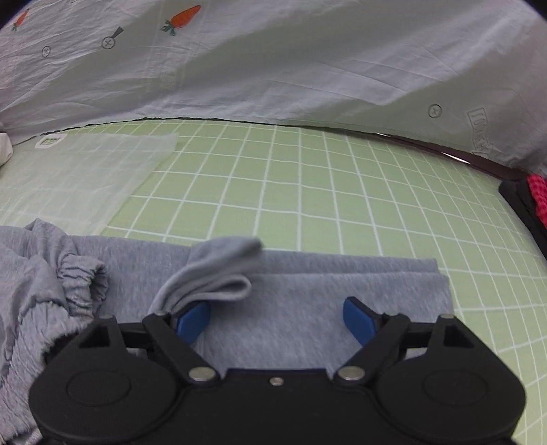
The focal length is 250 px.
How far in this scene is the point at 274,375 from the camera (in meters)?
0.056

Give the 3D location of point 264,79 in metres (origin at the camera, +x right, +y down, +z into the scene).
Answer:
(-0.025, -0.256, 0.354)

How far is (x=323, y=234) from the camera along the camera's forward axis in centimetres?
23.2

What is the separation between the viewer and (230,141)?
0.333 metres

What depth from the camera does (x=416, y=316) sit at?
150mm

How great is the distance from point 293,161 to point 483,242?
278 mm

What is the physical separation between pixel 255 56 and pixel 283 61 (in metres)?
0.046

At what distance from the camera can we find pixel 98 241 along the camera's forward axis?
176mm

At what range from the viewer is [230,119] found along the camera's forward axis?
38.2 cm

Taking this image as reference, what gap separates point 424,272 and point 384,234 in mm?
72

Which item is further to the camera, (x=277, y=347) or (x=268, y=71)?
(x=268, y=71)

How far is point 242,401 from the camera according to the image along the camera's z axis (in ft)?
0.154

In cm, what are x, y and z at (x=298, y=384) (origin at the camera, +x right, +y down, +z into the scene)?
(0.5, 3.4, 5.3)

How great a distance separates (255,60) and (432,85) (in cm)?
28.2

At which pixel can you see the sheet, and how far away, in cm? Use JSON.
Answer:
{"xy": [308, 68], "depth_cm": 33.5}

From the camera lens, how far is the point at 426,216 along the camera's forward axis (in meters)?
0.273

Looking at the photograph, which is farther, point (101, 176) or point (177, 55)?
point (177, 55)

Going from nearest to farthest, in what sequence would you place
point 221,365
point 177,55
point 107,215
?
point 221,365 < point 107,215 < point 177,55
